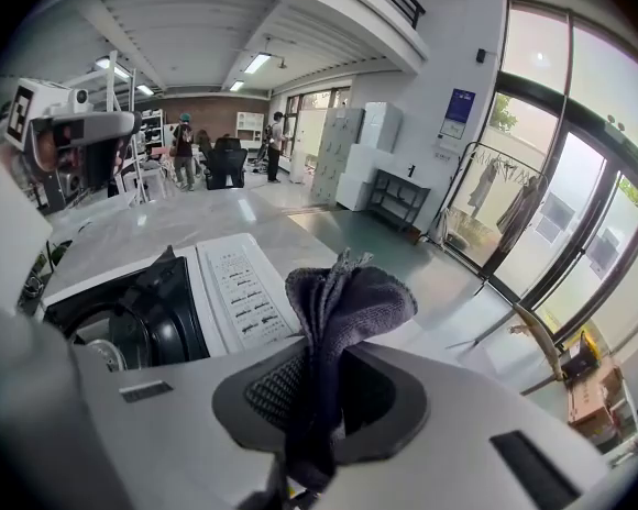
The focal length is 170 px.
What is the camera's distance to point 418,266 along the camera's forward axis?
5.441ft

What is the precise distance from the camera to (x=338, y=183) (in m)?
2.688

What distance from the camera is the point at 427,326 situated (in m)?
1.080

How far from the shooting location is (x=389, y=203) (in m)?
2.379

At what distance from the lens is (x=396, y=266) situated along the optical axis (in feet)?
5.232

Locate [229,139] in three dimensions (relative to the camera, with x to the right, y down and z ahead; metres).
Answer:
(-1.120, -1.436, 1.700)

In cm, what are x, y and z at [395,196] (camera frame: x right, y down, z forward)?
(110.7, -86.3, 222.5)

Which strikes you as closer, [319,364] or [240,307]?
[319,364]

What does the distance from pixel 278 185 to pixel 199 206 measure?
350.8 centimetres

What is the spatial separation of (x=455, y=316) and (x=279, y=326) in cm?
170.3

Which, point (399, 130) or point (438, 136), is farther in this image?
point (399, 130)

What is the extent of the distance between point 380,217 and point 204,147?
12.540 feet

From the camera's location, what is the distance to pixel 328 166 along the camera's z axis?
2.780 meters

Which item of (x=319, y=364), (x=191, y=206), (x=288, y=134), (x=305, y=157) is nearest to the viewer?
(x=319, y=364)

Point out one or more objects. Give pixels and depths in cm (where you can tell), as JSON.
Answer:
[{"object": "stove", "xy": [232, 283], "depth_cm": 15.1}, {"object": "cloth", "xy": [343, 299]}]

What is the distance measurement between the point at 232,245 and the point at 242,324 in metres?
0.107

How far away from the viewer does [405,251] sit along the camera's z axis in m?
1.853

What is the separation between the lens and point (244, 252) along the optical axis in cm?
18.9
